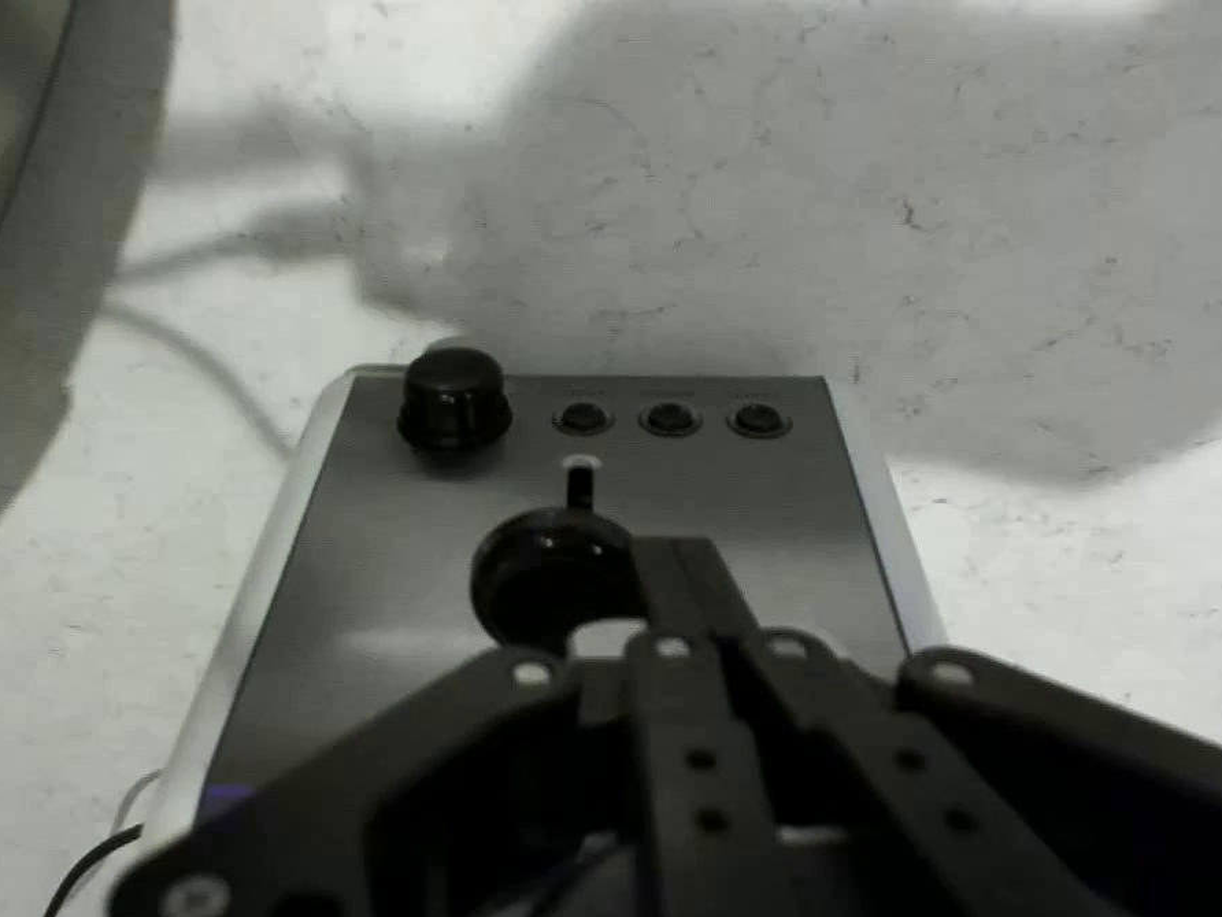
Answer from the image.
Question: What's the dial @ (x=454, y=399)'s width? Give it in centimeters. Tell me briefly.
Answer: The dial @ (x=454, y=399) measures 2.6 centimeters across.

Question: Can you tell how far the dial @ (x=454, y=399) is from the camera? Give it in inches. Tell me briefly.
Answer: The estimated depth of the dial @ (x=454, y=399) from the camera is 9.6 inches.

